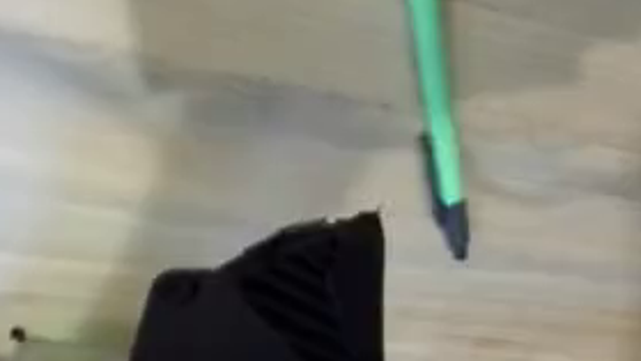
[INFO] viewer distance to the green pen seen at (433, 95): 31.5 centimeters
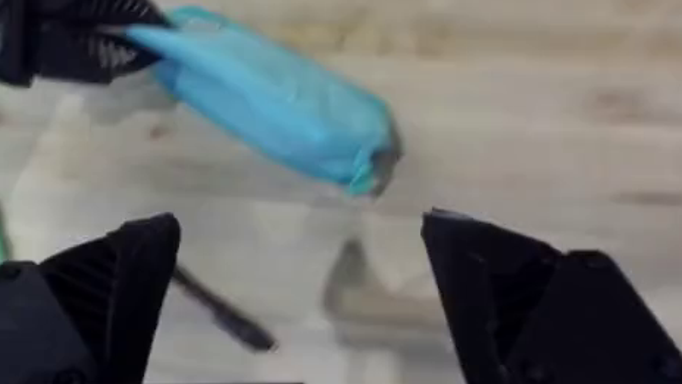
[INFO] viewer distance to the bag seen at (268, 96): 36.9 centimeters
